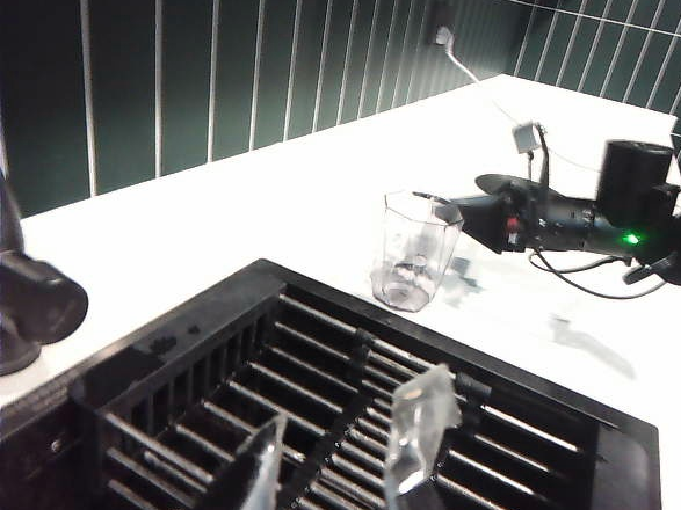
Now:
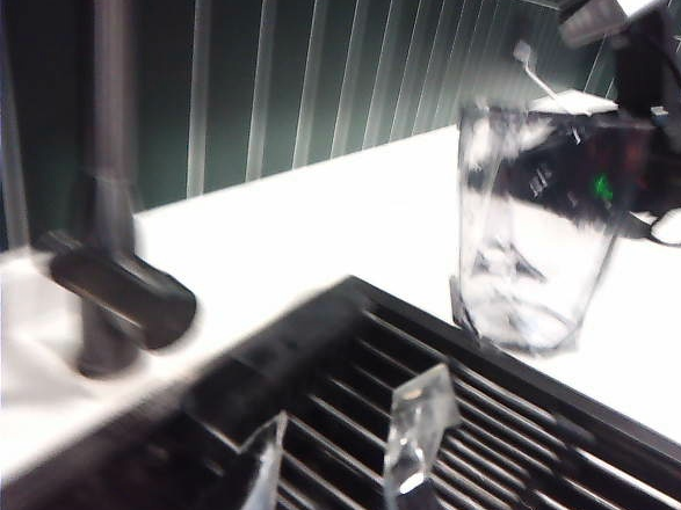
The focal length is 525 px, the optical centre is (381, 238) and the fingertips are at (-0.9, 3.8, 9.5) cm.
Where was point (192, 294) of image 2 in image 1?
[78, 285]
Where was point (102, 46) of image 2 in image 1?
out of view
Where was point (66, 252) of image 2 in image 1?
out of view
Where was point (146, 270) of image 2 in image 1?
[27, 264]
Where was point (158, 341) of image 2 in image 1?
[41, 332]
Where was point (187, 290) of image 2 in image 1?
[72, 281]
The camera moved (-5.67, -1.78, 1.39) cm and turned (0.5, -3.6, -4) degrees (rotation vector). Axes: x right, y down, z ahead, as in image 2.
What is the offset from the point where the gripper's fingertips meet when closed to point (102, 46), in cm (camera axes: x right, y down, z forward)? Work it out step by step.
In image 1: out of view, so can't triangulate
Estimated depth: about 27.6 cm
Right of the camera: about -14.5 cm
Down from the camera: about -10.0 cm
From the fingertips = (right, down, depth) - fingertips = (-14.5, -10.0, 27.6) - (-0.9, 3.8, 9.5) = (-13.6, -13.8, 18.1) cm
Between the fingers? no
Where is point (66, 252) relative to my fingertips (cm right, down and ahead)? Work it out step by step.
In image 1: out of view, so can't triangulate
Estimated depth: about 24.2 cm
Right of the camera = (x - centre x) * depth / focal length = (66 - 381) * 24.2 / 525 = -14.5 cm
Down from the camera = (y - centre y) * depth / focal length = (252 - 238) * 24.2 / 525 = 0.6 cm
From the fingertips = (right, down, depth) - fingertips = (-14.5, 0.6, 24.2) - (-0.9, 3.8, 9.5) = (-13.6, -3.2, 14.7) cm
Between the fingers? no
